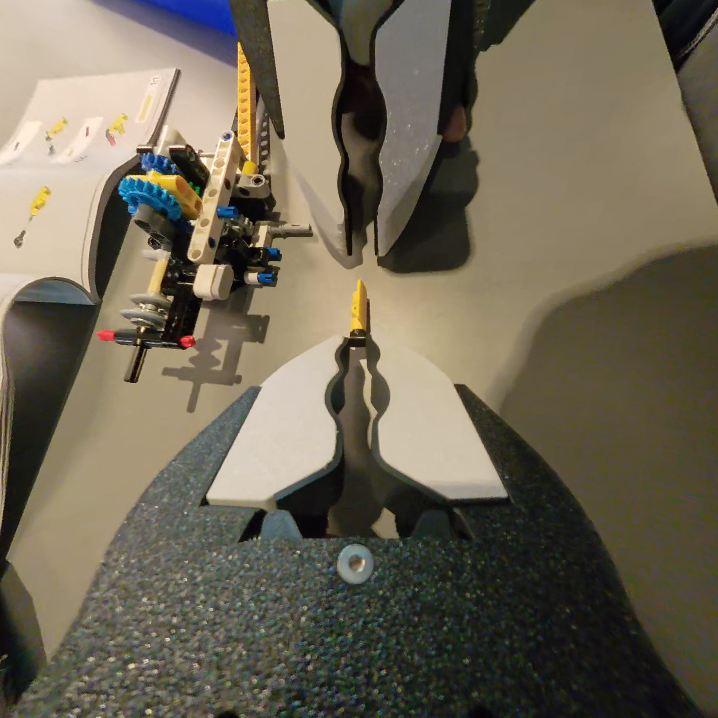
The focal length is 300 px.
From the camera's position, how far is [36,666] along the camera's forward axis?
0.136m

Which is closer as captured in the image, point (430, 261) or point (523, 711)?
point (523, 711)

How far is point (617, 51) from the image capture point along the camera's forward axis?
0.576 feet

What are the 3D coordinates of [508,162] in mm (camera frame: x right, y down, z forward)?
(83, -110, 168)

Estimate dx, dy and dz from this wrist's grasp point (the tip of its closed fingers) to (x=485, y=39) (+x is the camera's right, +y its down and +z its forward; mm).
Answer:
(82, -195, 49)

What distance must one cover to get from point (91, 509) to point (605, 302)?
0.271 m

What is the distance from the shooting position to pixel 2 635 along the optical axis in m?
0.141

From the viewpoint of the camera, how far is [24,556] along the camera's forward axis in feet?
0.491

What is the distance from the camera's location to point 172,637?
42mm

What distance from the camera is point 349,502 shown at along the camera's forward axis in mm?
135

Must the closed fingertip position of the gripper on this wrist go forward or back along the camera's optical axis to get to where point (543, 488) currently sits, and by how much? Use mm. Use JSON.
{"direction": "back", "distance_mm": 79}

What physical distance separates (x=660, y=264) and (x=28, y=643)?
34.3cm

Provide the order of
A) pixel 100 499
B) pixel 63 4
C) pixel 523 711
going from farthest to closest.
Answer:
1. pixel 63 4
2. pixel 100 499
3. pixel 523 711

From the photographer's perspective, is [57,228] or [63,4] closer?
[57,228]

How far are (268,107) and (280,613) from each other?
0.164 metres

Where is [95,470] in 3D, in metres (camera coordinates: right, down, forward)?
(-0.137, 0.058, 0.156)

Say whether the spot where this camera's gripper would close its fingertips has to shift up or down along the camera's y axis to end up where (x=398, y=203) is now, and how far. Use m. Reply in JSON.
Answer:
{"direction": "up", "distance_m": 0.061}

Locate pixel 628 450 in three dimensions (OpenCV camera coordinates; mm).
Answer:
(112, 38, 125)

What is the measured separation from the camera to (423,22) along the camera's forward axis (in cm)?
10.8

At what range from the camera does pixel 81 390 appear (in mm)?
170

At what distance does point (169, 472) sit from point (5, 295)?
159 millimetres

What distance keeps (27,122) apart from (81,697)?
0.376 meters

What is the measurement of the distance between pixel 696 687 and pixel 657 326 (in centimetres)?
13.3

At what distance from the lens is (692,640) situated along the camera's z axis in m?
0.107

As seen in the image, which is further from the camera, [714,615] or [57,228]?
[57,228]

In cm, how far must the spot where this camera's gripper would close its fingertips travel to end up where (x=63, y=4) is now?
43.8

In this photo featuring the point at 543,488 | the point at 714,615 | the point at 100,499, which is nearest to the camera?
the point at 543,488
